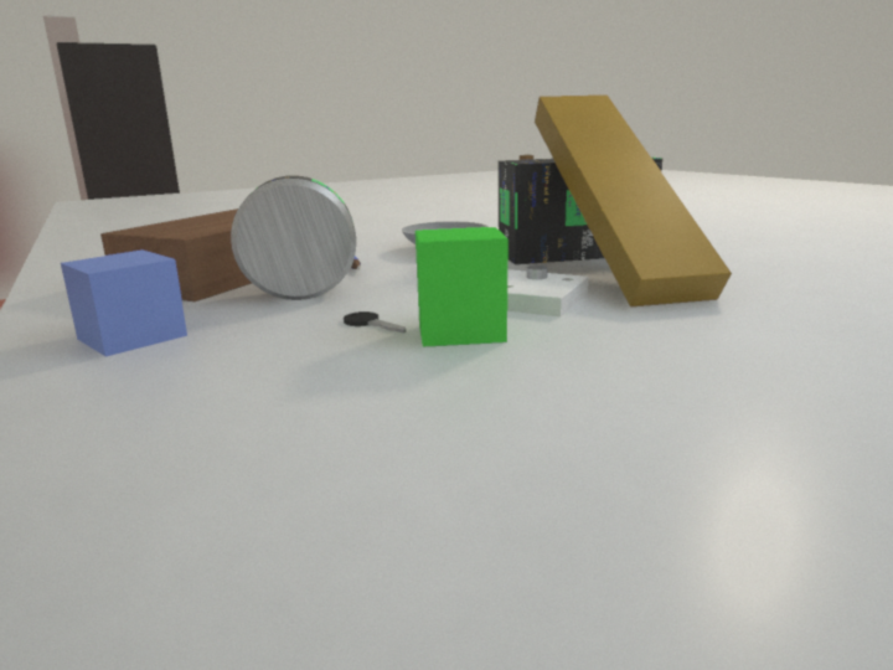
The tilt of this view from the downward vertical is 71 degrees.
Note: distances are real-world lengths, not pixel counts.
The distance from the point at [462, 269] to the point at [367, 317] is 3 in.
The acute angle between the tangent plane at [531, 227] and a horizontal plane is 90 degrees.
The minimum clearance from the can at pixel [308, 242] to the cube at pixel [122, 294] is 2 in.
